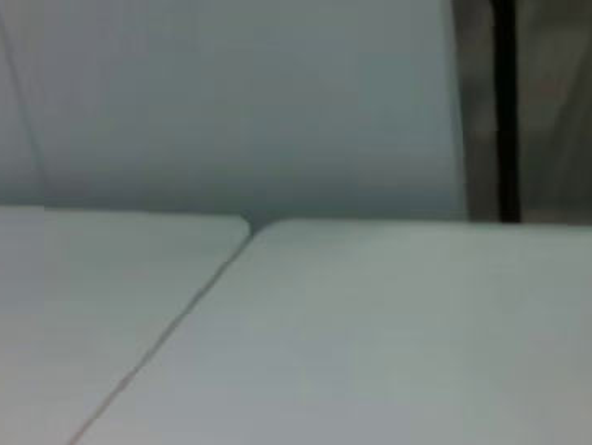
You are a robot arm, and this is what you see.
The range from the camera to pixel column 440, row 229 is 0.745 m.
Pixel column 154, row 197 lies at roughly 0.869 m from the camera.
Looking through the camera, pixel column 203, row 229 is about 0.812 m away.
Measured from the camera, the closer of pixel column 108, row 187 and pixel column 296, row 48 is pixel column 296, row 48.
